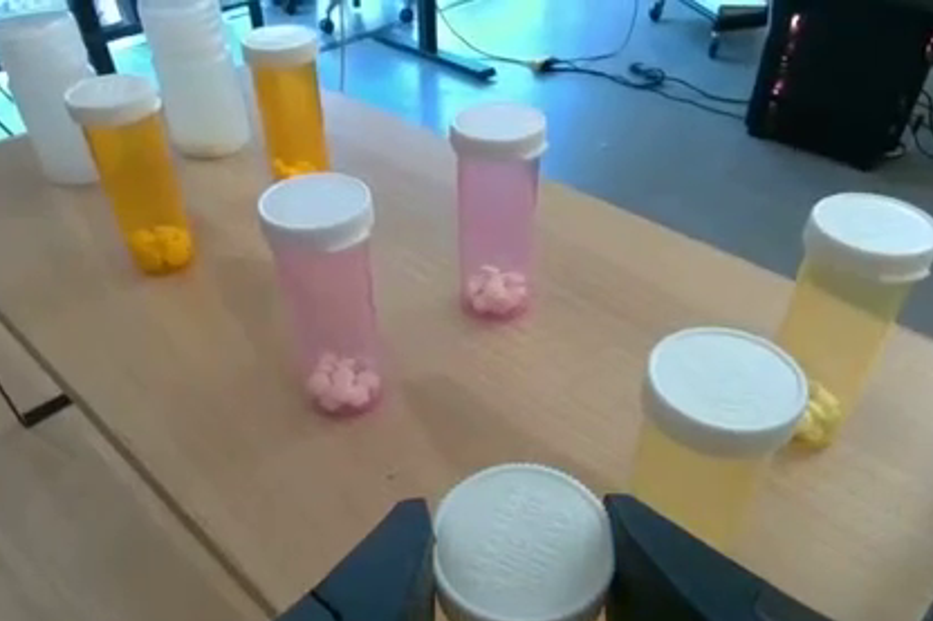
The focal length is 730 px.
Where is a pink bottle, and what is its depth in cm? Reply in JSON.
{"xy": [315, 209], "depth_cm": 16.6}
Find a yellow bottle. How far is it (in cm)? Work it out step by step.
Position in the image: (873, 236)
Endpoints: (792, 291), (884, 337)
Apparent span = sqrt((884 - 792)**2 + (337 - 291)**2) = 103 px
Real span ~ 2.3 cm
Depth = focal length * real span / apparent span = 730 * 2.3 / 103 = 16.3 cm
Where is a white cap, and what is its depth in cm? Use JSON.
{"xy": [523, 561], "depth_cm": 9.2}
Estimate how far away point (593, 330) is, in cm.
23.1
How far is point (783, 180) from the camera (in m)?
2.327
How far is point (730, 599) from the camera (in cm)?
7.2
